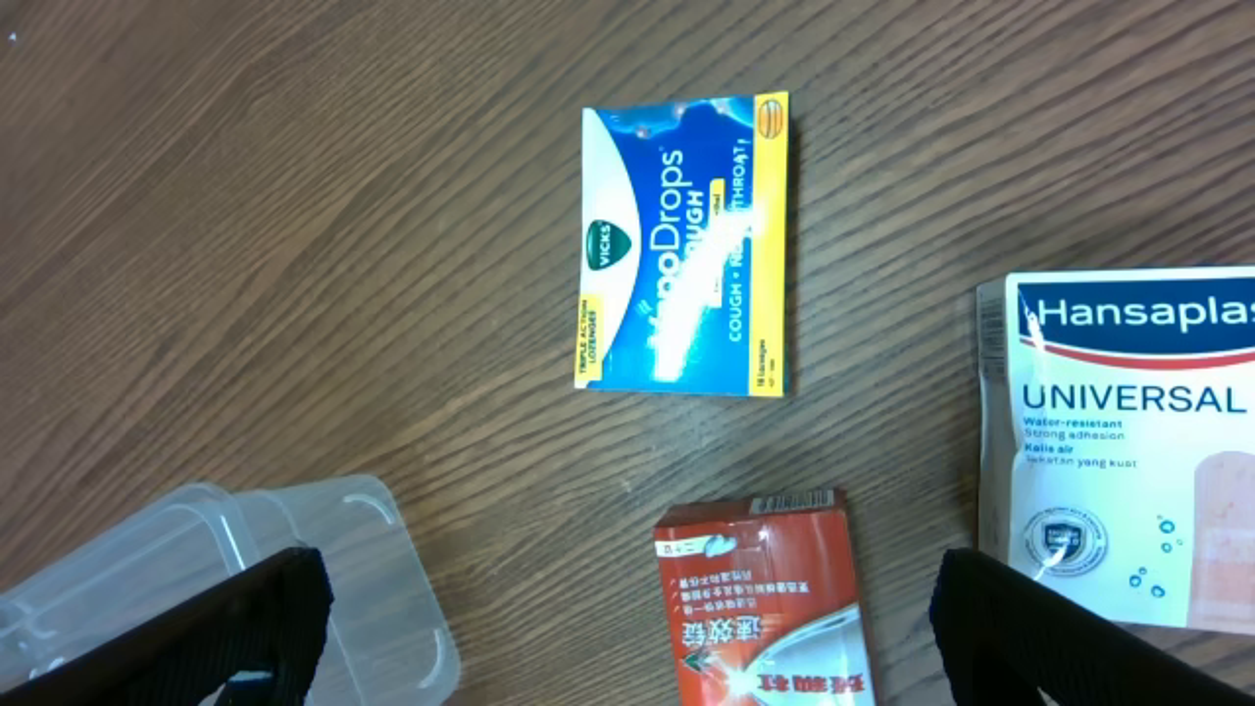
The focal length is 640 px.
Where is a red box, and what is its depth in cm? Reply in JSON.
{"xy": [755, 557], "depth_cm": 22.7}
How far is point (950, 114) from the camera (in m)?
0.24
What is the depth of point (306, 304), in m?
0.33
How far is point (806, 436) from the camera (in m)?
0.25
